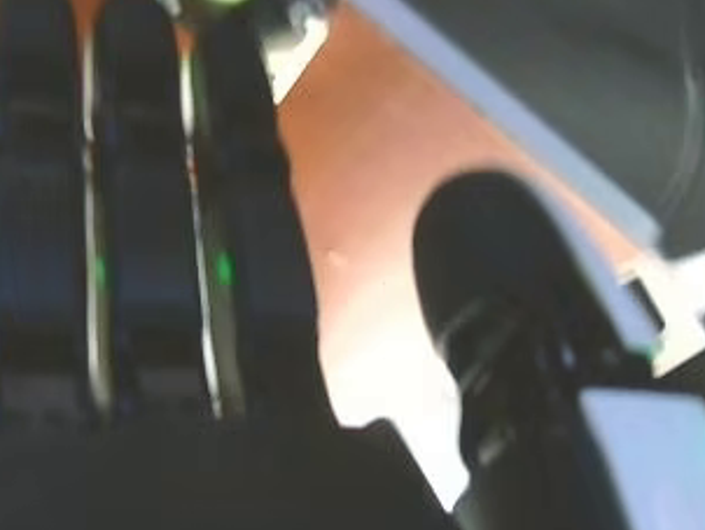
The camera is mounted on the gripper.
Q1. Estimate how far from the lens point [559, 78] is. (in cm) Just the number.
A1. 66.1

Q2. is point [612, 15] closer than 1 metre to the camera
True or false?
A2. True.

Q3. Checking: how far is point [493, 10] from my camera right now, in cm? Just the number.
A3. 64.7

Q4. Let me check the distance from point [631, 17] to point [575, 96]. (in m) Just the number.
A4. 0.079

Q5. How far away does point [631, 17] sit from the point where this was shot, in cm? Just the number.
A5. 61.5

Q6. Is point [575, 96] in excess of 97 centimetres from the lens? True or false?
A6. False.

